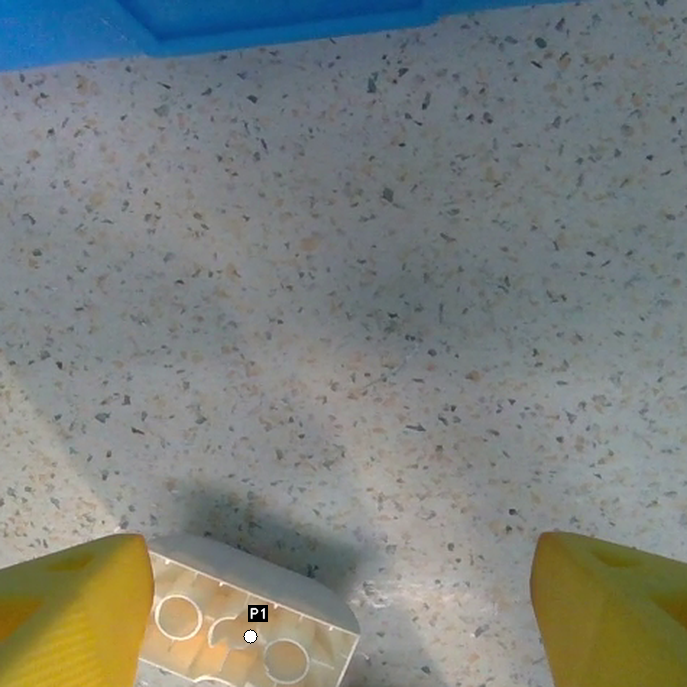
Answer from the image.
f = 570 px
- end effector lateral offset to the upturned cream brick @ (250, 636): Left: 2.4 centimeters
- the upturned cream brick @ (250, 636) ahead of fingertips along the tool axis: 3.7 centimeters
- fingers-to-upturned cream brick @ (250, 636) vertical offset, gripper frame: Down: 6.8 centimeters
